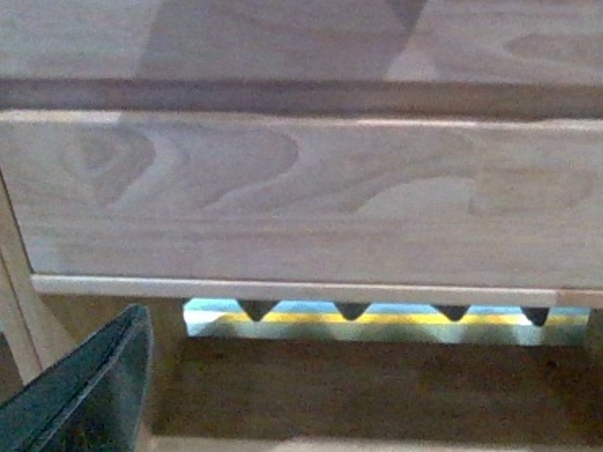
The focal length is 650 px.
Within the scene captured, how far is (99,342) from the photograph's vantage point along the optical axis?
0.093 metres

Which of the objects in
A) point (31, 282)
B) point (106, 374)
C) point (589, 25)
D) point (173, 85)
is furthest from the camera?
point (31, 282)

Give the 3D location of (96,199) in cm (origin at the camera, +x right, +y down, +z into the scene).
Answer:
(-14.8, -2.0, 48.4)

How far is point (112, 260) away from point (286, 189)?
15.7 centimetres

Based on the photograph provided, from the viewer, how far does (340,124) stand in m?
0.416

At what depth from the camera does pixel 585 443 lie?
772 mm

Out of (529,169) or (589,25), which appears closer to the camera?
(589,25)

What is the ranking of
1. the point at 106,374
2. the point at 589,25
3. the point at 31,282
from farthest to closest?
1. the point at 31,282
2. the point at 589,25
3. the point at 106,374

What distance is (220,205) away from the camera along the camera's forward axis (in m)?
0.473

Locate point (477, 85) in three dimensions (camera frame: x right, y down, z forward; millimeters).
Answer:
(110, -88, 393)

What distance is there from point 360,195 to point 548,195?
0.130 meters

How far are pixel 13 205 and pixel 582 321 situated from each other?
0.671m

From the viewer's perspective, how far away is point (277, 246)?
487 mm

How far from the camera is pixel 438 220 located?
45.5cm

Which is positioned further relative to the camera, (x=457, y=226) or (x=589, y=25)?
(x=457, y=226)

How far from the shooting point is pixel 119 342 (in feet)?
0.304

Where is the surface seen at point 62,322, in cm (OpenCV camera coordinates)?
(-20.5, 8.3, 58.4)

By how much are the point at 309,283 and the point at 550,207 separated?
7.38 inches

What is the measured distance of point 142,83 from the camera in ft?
1.378

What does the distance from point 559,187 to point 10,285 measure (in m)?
0.429

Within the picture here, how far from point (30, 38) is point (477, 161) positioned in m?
0.295

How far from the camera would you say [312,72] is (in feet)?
1.305

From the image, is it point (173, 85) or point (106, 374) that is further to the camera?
point (173, 85)
